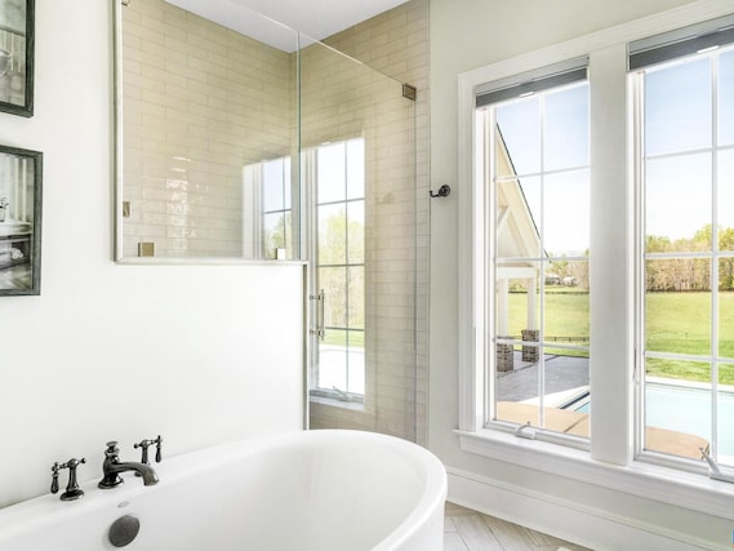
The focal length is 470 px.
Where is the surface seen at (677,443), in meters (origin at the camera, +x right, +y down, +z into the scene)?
(1.34, 0.72, 2.03)

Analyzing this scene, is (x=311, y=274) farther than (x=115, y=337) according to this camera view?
Yes

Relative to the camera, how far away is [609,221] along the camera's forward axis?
2.13m

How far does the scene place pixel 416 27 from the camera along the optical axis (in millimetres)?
2815

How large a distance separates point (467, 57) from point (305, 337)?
176cm

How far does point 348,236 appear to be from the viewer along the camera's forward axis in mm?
2521

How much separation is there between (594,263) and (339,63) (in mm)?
1616

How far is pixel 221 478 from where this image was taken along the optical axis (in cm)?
166

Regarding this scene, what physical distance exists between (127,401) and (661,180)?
91.9 inches

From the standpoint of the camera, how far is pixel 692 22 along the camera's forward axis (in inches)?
75.1

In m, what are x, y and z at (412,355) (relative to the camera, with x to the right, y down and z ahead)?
(0.27, 0.47, 2.77)

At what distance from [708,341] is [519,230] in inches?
38.5

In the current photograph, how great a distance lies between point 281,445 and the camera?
186cm

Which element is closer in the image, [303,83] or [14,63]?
[14,63]

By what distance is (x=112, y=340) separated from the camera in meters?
1.56

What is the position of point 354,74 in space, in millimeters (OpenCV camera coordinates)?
(-70, -1087, 2529)

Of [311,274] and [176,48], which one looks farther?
[311,274]

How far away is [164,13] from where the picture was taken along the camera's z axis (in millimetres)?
1711

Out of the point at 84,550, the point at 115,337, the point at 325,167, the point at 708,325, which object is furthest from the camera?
the point at 325,167

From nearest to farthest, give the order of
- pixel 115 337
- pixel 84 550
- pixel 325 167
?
pixel 84 550 < pixel 115 337 < pixel 325 167

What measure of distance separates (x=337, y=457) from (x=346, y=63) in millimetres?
1954

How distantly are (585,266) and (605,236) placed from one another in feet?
0.66

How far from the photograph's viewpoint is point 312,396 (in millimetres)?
2313
